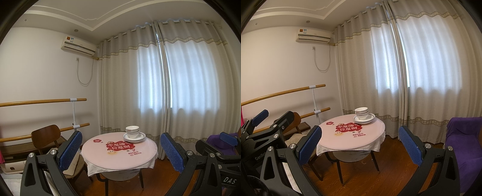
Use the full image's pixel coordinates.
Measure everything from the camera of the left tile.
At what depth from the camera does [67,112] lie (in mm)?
1726

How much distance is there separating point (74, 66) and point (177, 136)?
2.520 m

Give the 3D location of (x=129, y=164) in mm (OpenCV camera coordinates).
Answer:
(62, 382, 522)

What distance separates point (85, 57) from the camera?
7.050 ft

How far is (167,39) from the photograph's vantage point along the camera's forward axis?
4.213 feet

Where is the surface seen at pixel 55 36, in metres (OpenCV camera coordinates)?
(-1.463, -1.571, 1.367)

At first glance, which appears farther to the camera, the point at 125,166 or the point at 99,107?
the point at 99,107

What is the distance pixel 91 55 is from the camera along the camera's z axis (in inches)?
86.03

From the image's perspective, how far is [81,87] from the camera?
2.098 meters

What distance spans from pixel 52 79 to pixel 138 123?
1878mm

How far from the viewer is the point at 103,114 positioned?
87.46 inches

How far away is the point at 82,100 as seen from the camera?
1.769 m

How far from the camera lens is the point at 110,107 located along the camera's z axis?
2097 millimetres

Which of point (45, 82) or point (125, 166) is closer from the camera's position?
point (125, 166)

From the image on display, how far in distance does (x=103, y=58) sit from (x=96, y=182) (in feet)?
8.424

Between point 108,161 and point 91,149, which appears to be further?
point 91,149

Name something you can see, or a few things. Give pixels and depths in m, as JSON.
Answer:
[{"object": "brown wooden chair", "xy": [46, 136], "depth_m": 0.824}, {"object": "round pink table", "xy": [118, 156], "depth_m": 0.619}]

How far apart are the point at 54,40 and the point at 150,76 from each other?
220.2 cm
